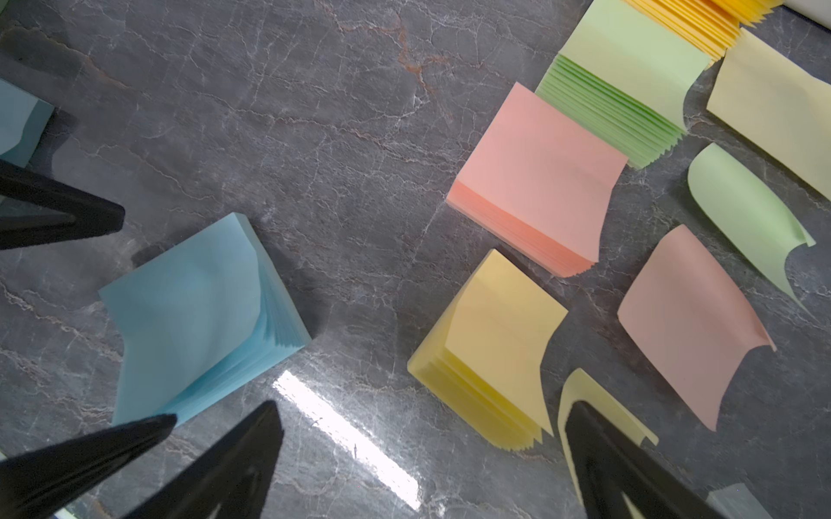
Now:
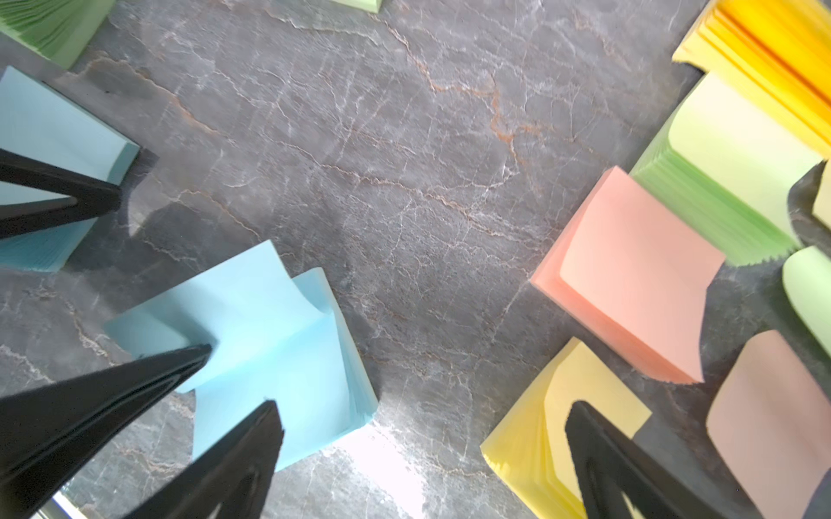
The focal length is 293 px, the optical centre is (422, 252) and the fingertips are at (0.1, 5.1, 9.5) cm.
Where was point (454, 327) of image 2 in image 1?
[375, 251]
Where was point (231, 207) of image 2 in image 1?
[150, 157]
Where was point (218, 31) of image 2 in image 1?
out of view
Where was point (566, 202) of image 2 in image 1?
[476, 124]
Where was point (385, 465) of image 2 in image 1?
[316, 389]
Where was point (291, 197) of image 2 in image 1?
[208, 143]
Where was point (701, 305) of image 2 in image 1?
[606, 202]
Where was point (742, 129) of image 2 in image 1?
[638, 41]
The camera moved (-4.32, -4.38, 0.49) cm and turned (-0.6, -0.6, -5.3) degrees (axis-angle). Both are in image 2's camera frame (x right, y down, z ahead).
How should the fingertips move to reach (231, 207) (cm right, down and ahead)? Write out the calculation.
In image 1: (150, 157)
Lens distortion: small
Corrected for the turn = (150, 157) rotated by (0.6, 0.6, 5.3) degrees = (165, 130)
Shift in y = 130 - 207 = -77 px
Pixels from centre = 130 - 252 = -122 px
Depth = (focal length × move down - pixels from centre × move ahead) / shift = (293 × (-4.38) - (-122) × 0.49) / (-77) = (-1283.34 - (-59.78)) / (-77) = -1223.56 / (-77) = 15.9 cm
Right of the camera = (x - centre x) × depth / focal length = (231 - 422) × 15.9 / 293 = -10.4 cm
Down from the camera = (y - centre y) × depth / focal length = (207 - 252) × 15.9 / 293 = -2.4 cm
From the fingertips = (right, down, depth) - fingertips = (-10.4, -2.4, 15.9) - (0.1, 5.1, 9.5) = (-10.5, -7.5, 6.4) cm
Would the fingertips close on that exact spot? no
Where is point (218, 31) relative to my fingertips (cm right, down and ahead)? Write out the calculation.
In image 1: out of view, so can't triangulate
Depth by eye ≈ 17.6 cm
Right of the camera ≈ -12.4 cm
Down from the camera ≈ -12.4 cm
From the fingertips = (right, down, depth) - fingertips = (-12.4, -12.4, 17.6) - (0.1, 5.1, 9.5) = (-12.5, -17.5, 8.1) cm
Would the fingertips close on that exact spot? no
